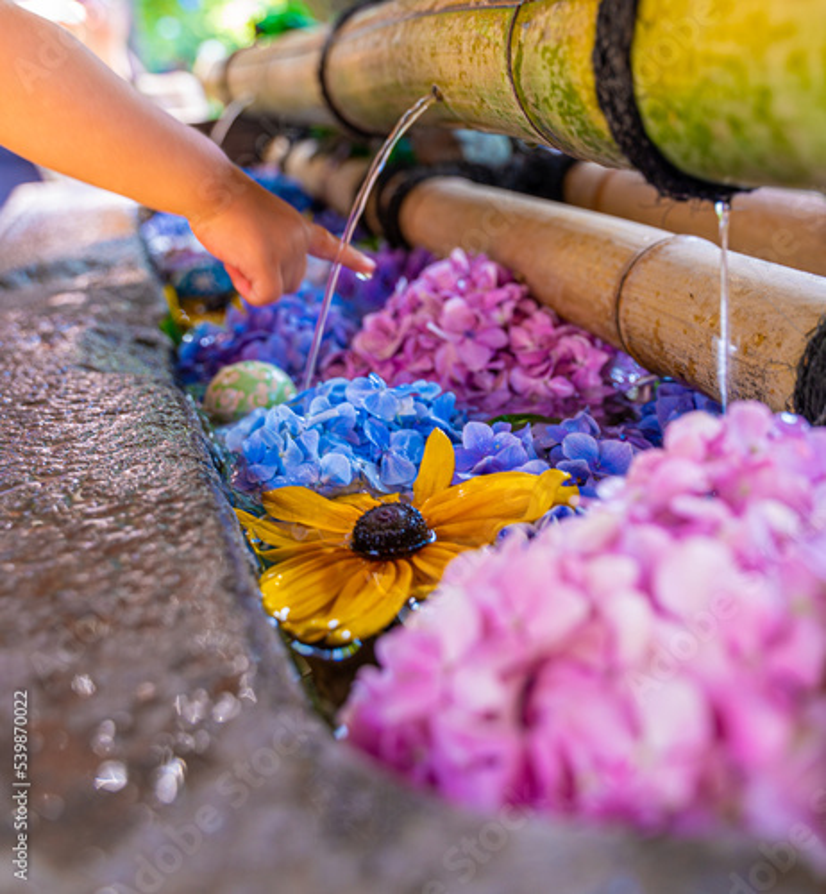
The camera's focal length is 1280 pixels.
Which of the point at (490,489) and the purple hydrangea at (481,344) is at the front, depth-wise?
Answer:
the point at (490,489)
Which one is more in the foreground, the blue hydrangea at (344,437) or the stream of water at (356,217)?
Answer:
the blue hydrangea
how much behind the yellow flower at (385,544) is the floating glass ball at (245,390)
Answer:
about 145 millimeters
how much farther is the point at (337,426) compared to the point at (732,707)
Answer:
about 195 millimeters
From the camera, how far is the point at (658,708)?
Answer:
about 338 millimeters
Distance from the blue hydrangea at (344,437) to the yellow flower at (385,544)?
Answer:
about 81 millimeters
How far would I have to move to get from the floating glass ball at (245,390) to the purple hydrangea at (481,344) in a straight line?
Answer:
about 116 millimeters
